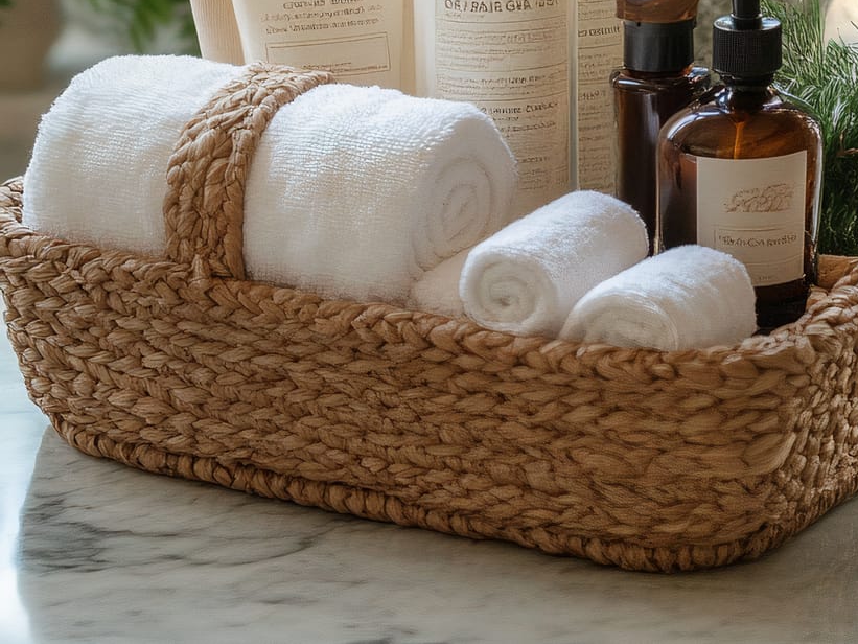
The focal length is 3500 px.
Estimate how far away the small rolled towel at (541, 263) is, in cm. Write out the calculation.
Edges: (477, 323), (618, 200)
Real size ≈ 7.0 cm
Size in pixels = √((618 - 477)² + (323 - 200)²) = 187 px
Depth = focal length · real size / size in pixels = 3500 · 7.0 / 187 = 131.0 cm
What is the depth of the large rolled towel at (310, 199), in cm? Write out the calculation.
Edges: (37, 134), (506, 221)
Real size ≈ 18.4 cm
Size in pixels = √((506 - 37)² + (221 - 134)²) = 477 px
Depth = focal length · real size / size in pixels = 3500 · 18.4 / 477 = 135.0 cm
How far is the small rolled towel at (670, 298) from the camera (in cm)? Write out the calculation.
Edges: (560, 333), (756, 313)
Real size ≈ 7.3 cm
Size in pixels = √((756 - 560)² + (333 - 313)²) = 197 px
Depth = focal length · real size / size in pixels = 3500 · 7.3 / 197 = 129.7 cm
